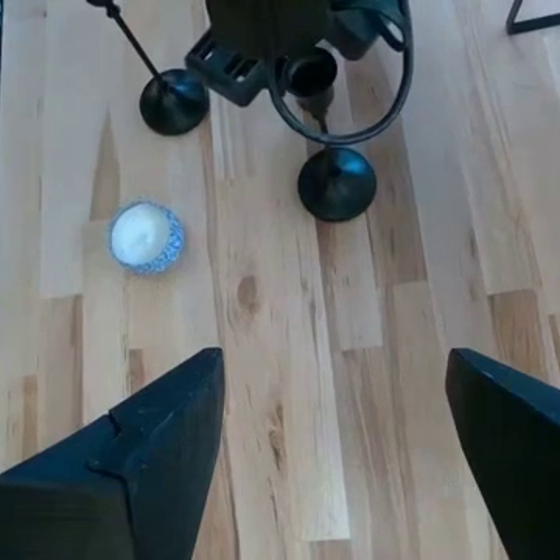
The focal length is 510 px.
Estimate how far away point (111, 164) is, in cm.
49.0
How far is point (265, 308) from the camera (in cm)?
43.7
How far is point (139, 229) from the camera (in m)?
0.437
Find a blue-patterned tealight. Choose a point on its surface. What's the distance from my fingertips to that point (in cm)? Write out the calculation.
Where the fingertips would meet: pixel (346, 368), depth ≈ 10.9 cm
Blue-patterned tealight: pixel (143, 227), depth ≈ 43.7 cm
Ahead = object depth − fingertip depth = 43.7 − 10.9 = 32.8 cm
Right of the fingertips ≈ -14.4 cm
Down from the fingertips ≈ -6.6 cm
Straight-line distance = √(ahead² + right² + down²) = √(32.8² + (-14.4)² + (-6.6)²) = 36.4 cm
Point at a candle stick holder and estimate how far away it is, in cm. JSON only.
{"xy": [175, 94], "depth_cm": 47.1}
